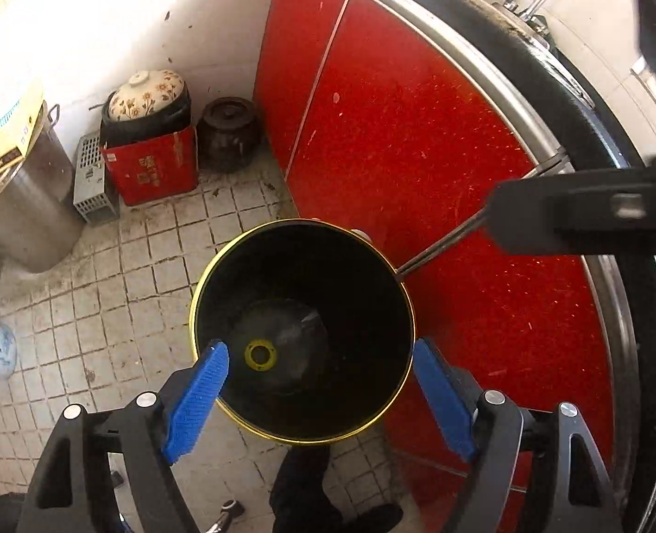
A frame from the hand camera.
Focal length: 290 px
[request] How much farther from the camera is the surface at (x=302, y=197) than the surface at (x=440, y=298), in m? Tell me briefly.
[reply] Around 0.339 m deeper.
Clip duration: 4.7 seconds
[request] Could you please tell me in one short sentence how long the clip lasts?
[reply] The clip lasts 4.7 seconds.
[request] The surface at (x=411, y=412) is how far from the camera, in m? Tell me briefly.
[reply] Looks like 0.501 m.
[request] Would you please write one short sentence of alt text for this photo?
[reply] A gripper with blue pads is positioned over a round, dark container with a yellow rim on a tiled floor.
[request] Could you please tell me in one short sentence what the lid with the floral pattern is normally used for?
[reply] It is normally used to cover a pot.
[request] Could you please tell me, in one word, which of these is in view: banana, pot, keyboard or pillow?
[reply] Pot
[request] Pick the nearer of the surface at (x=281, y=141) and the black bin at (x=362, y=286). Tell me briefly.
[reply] That would be the black bin at (x=362, y=286).
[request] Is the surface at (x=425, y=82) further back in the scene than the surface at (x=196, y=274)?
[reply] No.
